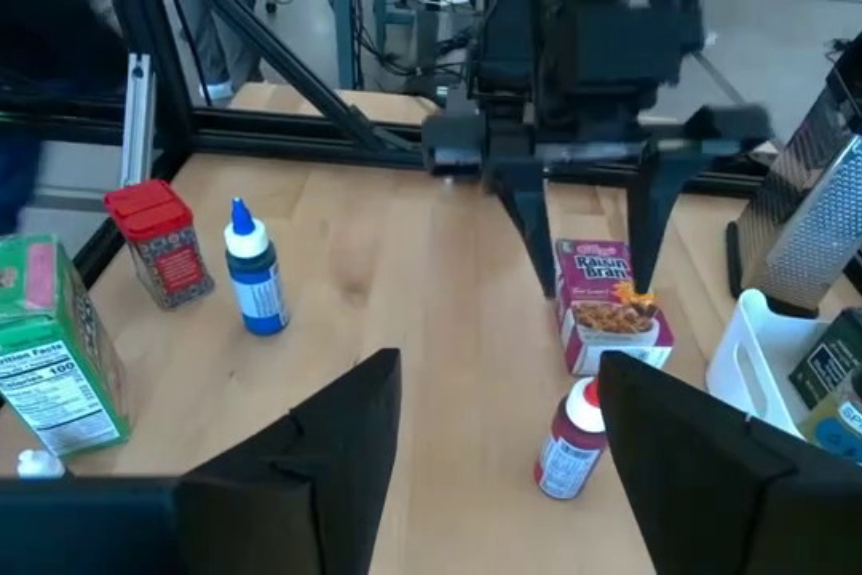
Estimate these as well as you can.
**Question:** Would the bottle at <253, 262> be on the right or left hand side of a person looking over the camera's shoulder?
**Answer:** left

**Question:** As a diptych made by cutting this image in two, which panel shows the green box at <29, 333>, left or right?
**Answer:** left

